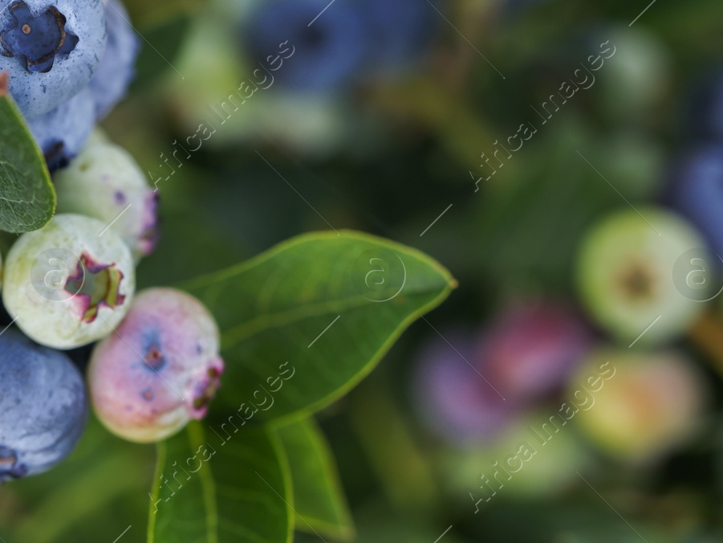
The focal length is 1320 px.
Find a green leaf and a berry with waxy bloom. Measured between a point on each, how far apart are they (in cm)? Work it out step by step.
Green leaf: pixel (314, 318), depth ≈ 12.4 cm
Berry with waxy bloom: pixel (157, 367), depth ≈ 11.4 cm
Gap in the image plane ≈ 1.5 cm
Depth gap = 12.4 - 11.4 = 1.0 cm
Distance = √(gap in the image plane² + depth gap²) = √(1.5² + 1.0²) = 1.8 cm
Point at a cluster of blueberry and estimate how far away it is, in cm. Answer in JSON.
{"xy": [58, 92], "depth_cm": 10.8}
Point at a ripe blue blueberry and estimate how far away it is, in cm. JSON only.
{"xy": [16, 16], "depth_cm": 10.5}
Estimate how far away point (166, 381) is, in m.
0.114
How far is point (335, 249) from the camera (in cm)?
12.3
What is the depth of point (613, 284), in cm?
18.6
